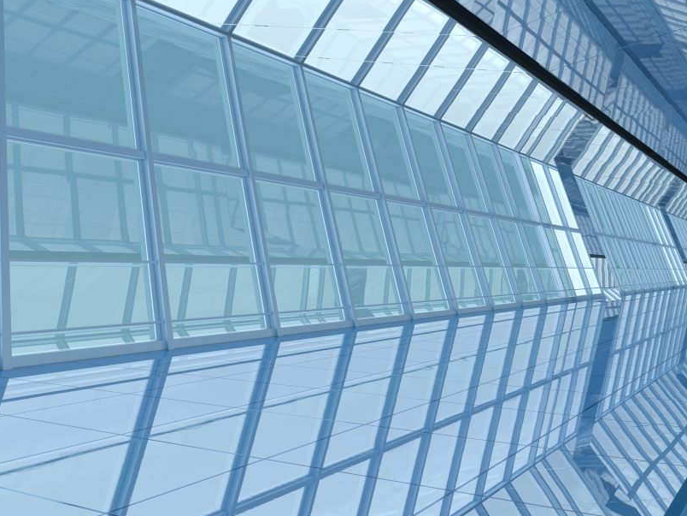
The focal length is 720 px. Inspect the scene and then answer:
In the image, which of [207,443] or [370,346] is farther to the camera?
[370,346]

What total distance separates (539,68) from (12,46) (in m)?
56.0

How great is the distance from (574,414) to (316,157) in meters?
8.31

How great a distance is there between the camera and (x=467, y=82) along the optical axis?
11.7m

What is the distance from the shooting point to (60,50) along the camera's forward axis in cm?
5529

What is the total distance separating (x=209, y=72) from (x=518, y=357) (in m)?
45.7

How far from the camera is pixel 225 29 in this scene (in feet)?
35.7

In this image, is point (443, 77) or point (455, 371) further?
point (443, 77)

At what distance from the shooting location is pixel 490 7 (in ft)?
24.1

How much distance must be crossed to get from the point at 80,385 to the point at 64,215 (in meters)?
52.0

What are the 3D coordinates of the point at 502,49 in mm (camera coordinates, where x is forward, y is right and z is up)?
(8952, 2054, 2606)

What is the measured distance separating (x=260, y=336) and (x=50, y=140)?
3785mm

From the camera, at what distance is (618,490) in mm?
3455

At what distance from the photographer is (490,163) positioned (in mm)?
39992

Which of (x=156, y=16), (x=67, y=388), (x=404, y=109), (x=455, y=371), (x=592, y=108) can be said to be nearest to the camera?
(x=67, y=388)

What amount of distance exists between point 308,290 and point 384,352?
3395 cm

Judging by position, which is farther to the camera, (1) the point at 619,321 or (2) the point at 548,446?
(1) the point at 619,321

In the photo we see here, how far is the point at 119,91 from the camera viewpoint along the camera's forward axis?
176 ft

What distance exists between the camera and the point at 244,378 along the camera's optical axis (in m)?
6.66

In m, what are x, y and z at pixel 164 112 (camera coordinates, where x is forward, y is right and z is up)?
(51.89, -12.91, 10.21)

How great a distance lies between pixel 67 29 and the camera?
55102mm

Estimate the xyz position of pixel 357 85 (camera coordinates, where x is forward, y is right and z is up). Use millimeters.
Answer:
(14343, 265, 3395)

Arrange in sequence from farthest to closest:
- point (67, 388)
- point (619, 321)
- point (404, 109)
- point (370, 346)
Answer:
point (404, 109) > point (619, 321) > point (370, 346) > point (67, 388)
